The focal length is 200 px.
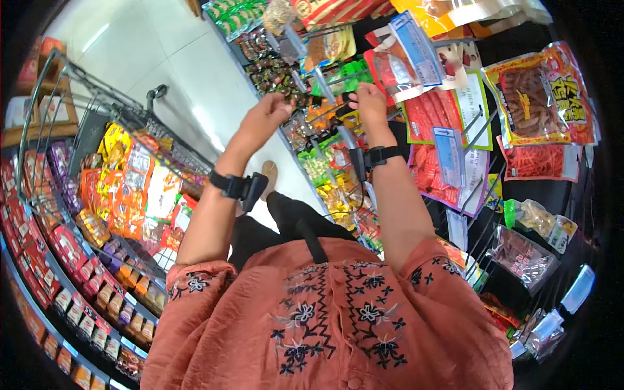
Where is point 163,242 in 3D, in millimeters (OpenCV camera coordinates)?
(-520, 187, 613)

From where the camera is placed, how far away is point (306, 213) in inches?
30.61

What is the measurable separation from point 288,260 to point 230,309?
180mm

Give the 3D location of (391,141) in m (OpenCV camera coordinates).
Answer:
(0.171, -0.097, 0.340)

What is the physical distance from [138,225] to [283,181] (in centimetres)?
85.8

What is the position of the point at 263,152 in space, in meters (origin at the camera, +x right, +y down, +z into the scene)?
(-0.226, -0.249, 1.180)

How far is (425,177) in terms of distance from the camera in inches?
17.09

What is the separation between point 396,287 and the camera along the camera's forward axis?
0.673 feet

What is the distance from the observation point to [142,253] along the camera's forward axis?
56.0cm

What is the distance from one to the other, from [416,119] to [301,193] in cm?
85.4

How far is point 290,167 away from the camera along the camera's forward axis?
1189 mm

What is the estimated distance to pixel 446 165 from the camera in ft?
0.693

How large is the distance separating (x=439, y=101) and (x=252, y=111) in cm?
39.6

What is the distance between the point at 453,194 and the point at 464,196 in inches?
1.36

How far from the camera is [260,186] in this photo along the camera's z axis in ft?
1.148

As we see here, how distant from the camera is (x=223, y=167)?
297mm

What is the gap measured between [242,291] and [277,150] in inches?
40.29

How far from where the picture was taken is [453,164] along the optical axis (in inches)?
7.71
